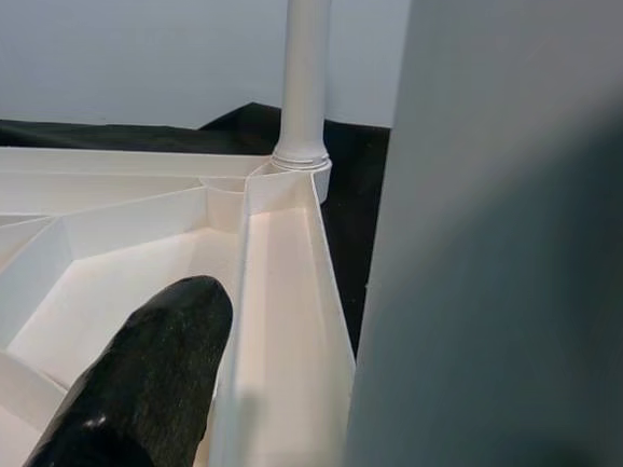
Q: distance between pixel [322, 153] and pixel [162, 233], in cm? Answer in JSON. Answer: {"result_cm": 15.3}
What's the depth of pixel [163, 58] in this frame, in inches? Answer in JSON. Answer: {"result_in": 21.6}
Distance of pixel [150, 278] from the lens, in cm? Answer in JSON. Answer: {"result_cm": 26.5}
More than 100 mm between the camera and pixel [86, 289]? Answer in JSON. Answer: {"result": true}
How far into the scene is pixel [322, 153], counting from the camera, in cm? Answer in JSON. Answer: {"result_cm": 38.0}
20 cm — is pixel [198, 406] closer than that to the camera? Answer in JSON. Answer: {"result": true}
